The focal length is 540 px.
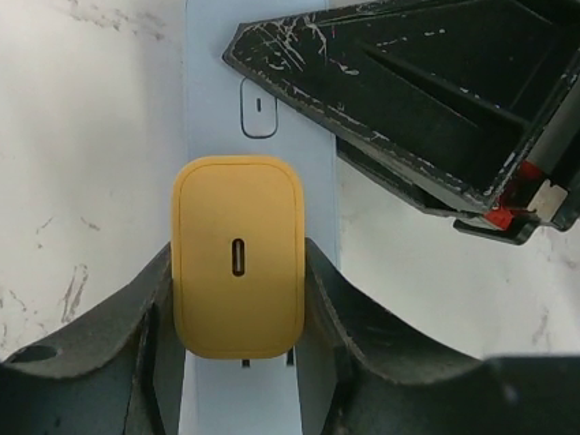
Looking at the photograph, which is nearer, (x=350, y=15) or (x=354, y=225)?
(x=350, y=15)

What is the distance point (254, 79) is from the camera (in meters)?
0.15

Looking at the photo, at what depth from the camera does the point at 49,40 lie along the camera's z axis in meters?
0.16

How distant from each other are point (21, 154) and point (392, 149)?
111 mm

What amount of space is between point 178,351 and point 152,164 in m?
0.07

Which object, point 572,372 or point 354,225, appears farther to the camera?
point 354,225

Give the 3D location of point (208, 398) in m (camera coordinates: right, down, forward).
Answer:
(-0.024, 0.053, 0.158)

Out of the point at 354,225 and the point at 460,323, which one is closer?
the point at 354,225

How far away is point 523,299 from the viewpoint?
248 mm

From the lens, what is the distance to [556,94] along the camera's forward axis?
0.437 ft

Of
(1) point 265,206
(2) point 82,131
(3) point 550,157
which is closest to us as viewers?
(1) point 265,206

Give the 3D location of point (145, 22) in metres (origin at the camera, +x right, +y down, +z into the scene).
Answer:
(-0.049, -0.067, 0.176)

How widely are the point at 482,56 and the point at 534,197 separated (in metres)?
0.04

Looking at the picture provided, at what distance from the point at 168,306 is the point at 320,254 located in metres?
0.04

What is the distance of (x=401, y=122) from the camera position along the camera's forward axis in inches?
5.75

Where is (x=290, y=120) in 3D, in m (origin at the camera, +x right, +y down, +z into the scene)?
(0.000, -0.028, 0.154)

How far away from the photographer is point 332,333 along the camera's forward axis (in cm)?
9.2

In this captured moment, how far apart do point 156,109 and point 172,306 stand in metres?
0.09

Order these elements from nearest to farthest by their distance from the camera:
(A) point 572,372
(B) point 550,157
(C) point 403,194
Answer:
(A) point 572,372 < (B) point 550,157 < (C) point 403,194

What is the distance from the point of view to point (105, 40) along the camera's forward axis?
0.557 ft

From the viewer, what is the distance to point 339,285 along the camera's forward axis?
0.358 feet

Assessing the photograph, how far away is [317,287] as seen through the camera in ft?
0.37

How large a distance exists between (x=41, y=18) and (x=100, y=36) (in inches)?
0.74
